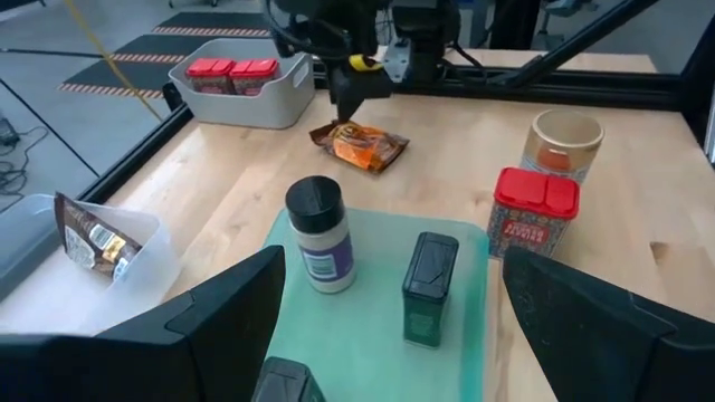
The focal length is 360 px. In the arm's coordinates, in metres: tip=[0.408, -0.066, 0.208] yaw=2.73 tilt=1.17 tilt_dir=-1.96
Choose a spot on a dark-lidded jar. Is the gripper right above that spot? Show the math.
Dark-lidded jar: pixel (314, 195)
Spot straight below the gripper: below the picture
Gap right in the picture ≈ -0.051 m
Gap up in the picture ≈ 0.141 m
Picture right, in the arm's axes = (cos(yaw), sin(yaw)) = (cos(2.73), sin(2.73)) = (-0.916, 0.400)
Picture up, in the arm's axes = (-sin(yaw), cos(yaw)) = (-0.400, -0.916)
Move = gap right × picture right + gap up × picture up = -0.051 × (-0.916, 0.400) + 0.141 × (-0.400, -0.916) = (-0.010, -0.150) m
Goal = tip + move = (0.408, -0.066) + (-0.010, -0.150) = (0.398, -0.216) m
Length of the move = √((-0.010)² + (-0.150)²) = 0.150 m
Lined up (within 0.02 m)? 0.150 ≥ 0.02, so no
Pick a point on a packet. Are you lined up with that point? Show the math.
Packet: pixel (363, 145)
Spot straight below the gripper: below the picture
Gap right in the picture ≈ -0.016 m
Gap up in the picture ≈ 0.320 m
Picture right, in the arm's axes = (cos(yaw), sin(yaw)) = (cos(2.73), sin(2.73)) = (-0.916, 0.400)
Picture up, in the arm's axes = (-sin(yaw), cos(yaw)) = (-0.400, -0.916)
Move = gap right × picture right + gap up × picture up = -0.016 × (-0.916, 0.400) + 0.320 × (-0.400, -0.916) = (-0.113, -0.300) m
Goal = tip + move = (0.408, -0.066) + (-0.113, -0.300) = (0.295, -0.366) m
Length of the move = √((-0.113)² + (-0.300)²) = 0.321 m
Lined up (within 0.02 m)? 0.321 ≥ 0.02, so no
